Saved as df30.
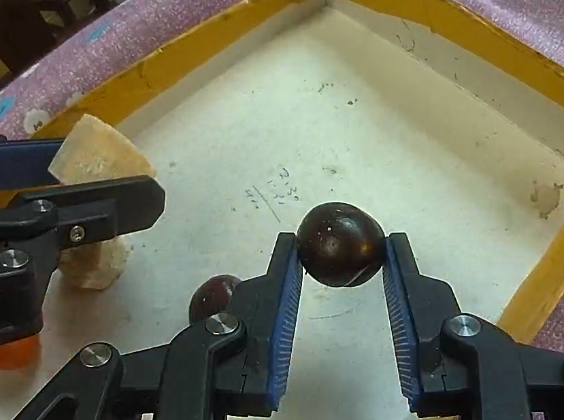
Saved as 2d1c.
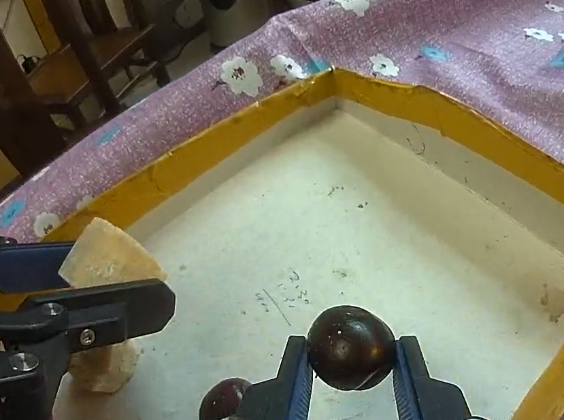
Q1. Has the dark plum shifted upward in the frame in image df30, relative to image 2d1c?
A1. yes

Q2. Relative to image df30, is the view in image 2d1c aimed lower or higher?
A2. higher

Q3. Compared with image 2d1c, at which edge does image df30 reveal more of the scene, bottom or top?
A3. bottom

